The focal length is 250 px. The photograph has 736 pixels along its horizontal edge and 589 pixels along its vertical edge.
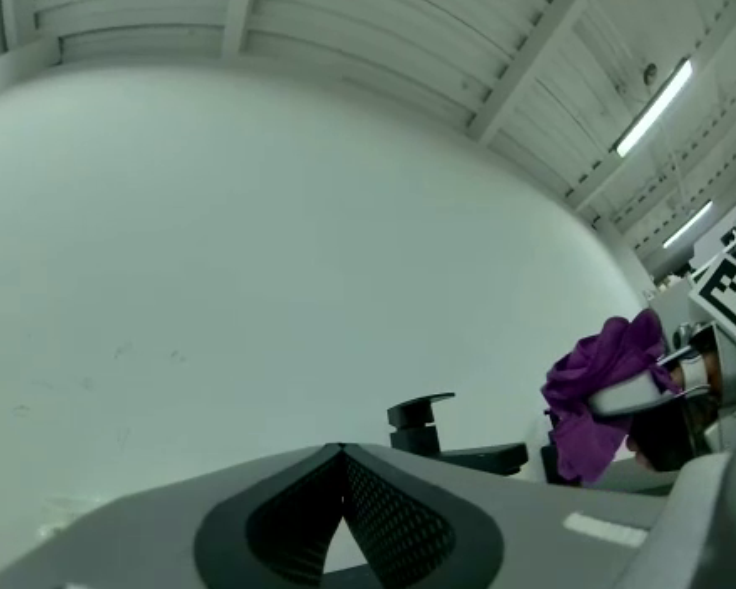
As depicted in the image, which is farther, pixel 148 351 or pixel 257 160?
pixel 257 160

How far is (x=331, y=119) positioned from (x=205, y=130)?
0.485m

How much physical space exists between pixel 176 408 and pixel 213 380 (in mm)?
53

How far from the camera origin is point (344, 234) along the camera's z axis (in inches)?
19.22

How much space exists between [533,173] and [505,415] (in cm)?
267.2

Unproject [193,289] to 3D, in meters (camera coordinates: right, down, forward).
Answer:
(-0.235, -0.012, 0.298)

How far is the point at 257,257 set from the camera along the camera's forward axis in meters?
0.372

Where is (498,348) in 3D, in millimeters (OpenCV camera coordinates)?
(272, 106, 490)

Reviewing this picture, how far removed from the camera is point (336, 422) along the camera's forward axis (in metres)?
0.281

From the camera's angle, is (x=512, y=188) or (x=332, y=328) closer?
(x=332, y=328)

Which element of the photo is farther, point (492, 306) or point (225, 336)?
point (492, 306)

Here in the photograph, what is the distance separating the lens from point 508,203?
1.144 metres

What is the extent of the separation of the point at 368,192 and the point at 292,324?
43.0 cm

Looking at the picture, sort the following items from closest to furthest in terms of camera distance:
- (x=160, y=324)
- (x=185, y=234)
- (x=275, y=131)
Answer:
(x=160, y=324), (x=185, y=234), (x=275, y=131)

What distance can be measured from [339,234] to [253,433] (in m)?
0.372

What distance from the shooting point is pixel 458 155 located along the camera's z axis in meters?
1.275

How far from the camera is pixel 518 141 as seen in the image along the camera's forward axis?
1959 millimetres

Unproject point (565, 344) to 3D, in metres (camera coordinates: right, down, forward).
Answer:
(0.589, 0.133, 0.647)

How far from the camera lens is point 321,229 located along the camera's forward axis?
18.46 inches

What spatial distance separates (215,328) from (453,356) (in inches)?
14.77

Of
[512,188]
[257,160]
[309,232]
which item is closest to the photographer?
[309,232]

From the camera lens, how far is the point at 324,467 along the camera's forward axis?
83 mm

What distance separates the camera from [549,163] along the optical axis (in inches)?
83.79
